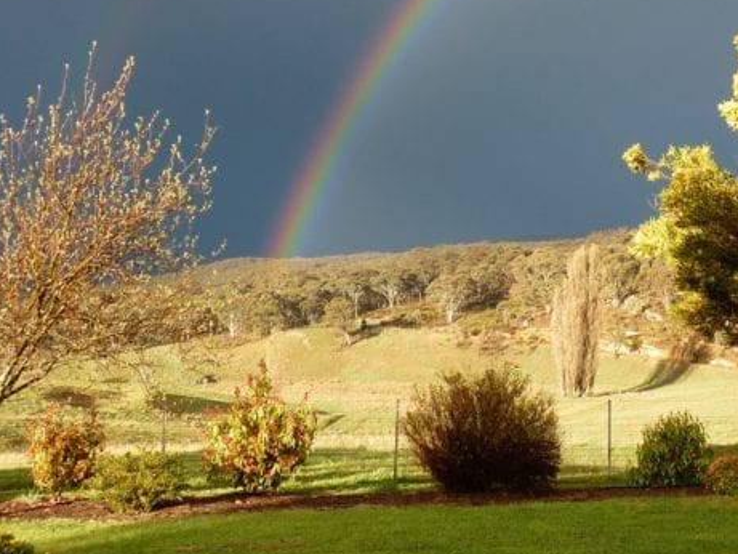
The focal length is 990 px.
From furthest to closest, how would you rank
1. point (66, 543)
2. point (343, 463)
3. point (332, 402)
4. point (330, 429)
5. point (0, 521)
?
point (332, 402), point (330, 429), point (343, 463), point (0, 521), point (66, 543)

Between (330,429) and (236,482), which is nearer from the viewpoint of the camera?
(236,482)

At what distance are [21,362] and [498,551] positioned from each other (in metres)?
11.9

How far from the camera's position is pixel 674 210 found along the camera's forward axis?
20.6 meters

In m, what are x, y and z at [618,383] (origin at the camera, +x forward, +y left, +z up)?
(71.42, -18.20, -7.77)

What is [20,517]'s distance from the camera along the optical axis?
789 inches

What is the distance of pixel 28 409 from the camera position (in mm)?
51113

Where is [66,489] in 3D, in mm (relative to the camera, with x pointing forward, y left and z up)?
(23408, 6346, -4484)

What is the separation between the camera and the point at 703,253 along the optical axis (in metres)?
20.5

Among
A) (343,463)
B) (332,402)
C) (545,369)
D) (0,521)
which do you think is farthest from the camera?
(545,369)

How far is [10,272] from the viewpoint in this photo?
21.0 metres

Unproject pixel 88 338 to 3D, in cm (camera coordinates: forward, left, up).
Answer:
(2142, 549, -116)

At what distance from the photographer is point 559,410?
5303 cm

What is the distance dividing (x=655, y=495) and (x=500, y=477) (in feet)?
10.5

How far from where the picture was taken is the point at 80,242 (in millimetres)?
21250

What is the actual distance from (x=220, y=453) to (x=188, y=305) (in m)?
3.17

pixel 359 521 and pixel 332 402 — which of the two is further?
pixel 332 402

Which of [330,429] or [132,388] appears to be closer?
[330,429]

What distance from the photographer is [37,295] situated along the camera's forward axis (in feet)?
68.8

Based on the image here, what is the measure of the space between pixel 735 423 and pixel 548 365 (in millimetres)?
40489

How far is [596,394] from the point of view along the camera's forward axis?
6229 cm

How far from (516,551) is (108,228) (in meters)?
11.5

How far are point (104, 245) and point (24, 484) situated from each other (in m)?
9.27
